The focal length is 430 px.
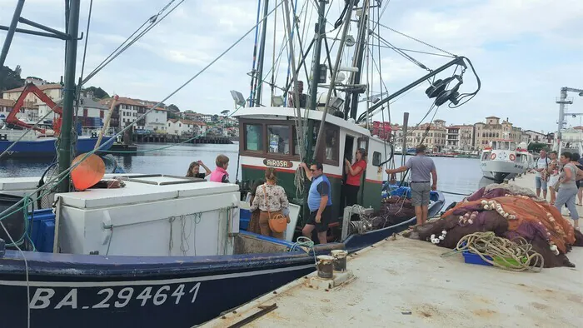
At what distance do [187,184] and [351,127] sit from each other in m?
3.41

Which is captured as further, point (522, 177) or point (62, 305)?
point (522, 177)

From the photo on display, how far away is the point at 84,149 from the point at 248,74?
3558cm

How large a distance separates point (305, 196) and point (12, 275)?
435 centimetres

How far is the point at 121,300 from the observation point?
3.62 m

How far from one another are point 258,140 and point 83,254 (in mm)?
4247

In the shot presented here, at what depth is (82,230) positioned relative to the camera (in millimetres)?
3598

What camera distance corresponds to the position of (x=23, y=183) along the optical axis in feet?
15.4

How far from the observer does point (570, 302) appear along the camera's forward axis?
14.4ft

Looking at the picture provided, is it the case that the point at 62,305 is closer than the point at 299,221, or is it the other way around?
the point at 62,305

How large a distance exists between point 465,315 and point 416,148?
13.0ft

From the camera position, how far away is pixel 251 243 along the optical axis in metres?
5.76

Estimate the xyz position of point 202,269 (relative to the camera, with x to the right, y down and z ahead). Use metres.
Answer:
(-0.84, 1.00, 4.10)

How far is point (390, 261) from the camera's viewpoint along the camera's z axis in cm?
566

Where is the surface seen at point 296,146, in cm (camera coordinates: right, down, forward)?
(9, -29, 711)

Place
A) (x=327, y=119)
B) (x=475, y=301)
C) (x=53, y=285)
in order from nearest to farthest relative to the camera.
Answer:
(x=53, y=285)
(x=475, y=301)
(x=327, y=119)

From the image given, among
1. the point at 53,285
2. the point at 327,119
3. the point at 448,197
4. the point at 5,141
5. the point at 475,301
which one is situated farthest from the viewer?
the point at 5,141

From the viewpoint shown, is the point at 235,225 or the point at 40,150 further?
the point at 40,150

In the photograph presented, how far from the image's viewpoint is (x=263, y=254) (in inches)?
195

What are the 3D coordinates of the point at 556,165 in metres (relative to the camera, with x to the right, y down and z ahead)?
(6.41, 0.03, 10.48)

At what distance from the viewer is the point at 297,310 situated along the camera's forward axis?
12.6 ft

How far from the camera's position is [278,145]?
7.32 m

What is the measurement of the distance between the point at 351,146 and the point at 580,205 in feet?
28.4
